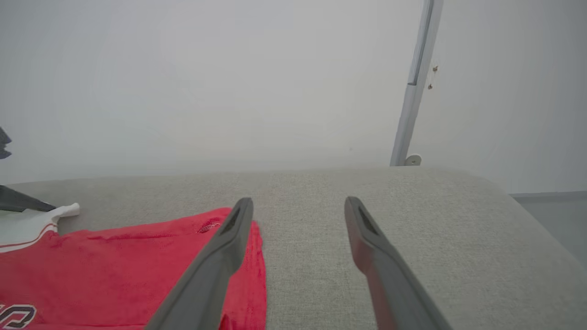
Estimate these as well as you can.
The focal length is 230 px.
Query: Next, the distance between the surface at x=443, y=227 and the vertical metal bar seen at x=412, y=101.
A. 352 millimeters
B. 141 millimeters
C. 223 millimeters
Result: A.
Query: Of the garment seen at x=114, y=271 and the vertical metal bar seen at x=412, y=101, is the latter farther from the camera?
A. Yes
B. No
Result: A.
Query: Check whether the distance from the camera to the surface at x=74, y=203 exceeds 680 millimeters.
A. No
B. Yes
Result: A.
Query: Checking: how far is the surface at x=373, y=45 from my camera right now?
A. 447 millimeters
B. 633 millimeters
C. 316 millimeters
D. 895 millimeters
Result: A.
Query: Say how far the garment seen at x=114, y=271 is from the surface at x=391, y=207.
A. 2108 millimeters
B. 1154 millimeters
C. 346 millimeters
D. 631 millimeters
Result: C.
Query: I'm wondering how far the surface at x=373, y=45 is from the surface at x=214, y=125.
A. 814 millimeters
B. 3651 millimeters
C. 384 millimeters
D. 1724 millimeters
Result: C.
